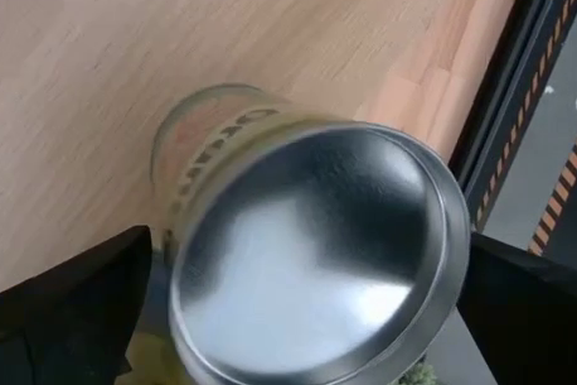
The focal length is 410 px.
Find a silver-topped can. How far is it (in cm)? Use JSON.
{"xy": [316, 258], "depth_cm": 9.6}
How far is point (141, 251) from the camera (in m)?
0.098
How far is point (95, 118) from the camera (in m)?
0.157
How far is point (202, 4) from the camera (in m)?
0.160
